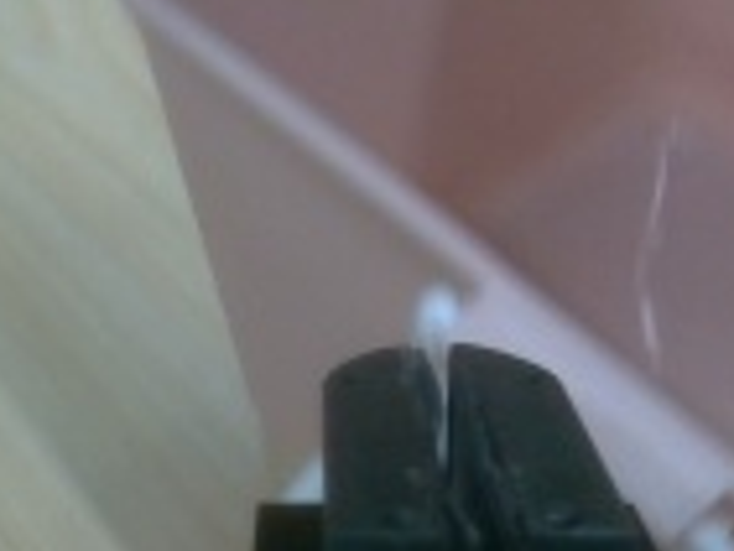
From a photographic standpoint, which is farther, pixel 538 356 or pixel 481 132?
pixel 481 132

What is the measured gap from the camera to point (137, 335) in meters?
0.27

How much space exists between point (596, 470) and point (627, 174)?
0.23 m

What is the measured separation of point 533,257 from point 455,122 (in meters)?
0.04

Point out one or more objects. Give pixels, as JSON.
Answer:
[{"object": "small white latch", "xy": [434, 309]}]

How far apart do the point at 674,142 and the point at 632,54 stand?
2.5cm

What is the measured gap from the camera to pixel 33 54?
0.34 m

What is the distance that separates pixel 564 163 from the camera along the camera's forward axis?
0.30 meters

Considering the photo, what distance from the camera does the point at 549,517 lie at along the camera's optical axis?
71 mm

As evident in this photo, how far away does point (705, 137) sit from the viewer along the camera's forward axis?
299 millimetres

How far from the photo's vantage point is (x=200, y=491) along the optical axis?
0.25 m

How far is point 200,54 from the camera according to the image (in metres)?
0.14

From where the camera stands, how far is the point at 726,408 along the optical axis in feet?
0.82

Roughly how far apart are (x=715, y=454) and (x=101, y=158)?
246mm

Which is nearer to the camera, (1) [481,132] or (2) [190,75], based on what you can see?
(2) [190,75]

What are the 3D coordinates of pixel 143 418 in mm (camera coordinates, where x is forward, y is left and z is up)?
(260, 52, -33)

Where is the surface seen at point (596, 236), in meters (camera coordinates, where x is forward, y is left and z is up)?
(0.282, -0.056, 0.009)

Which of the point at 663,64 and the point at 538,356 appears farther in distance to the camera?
the point at 663,64
